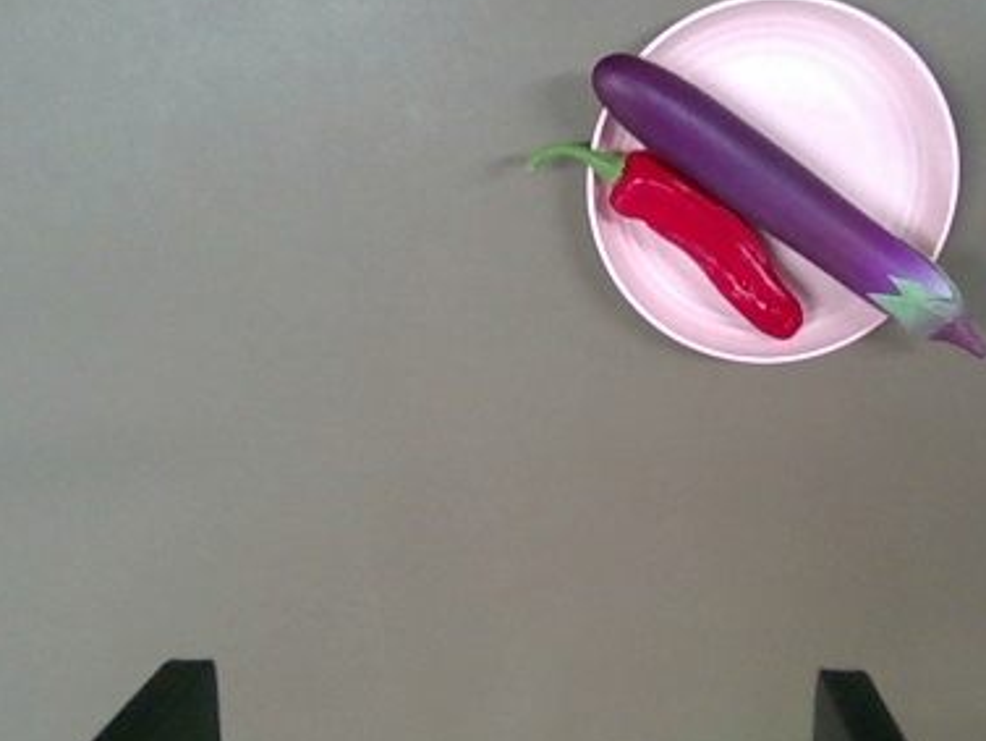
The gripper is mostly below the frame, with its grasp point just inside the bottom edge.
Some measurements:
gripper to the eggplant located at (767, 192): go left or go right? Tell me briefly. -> For the eggplant located at (767, 192), it's right.
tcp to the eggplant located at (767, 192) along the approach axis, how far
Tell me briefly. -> About 14.5 inches.
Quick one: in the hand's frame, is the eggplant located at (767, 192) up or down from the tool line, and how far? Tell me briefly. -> It's 4.3 inches up.
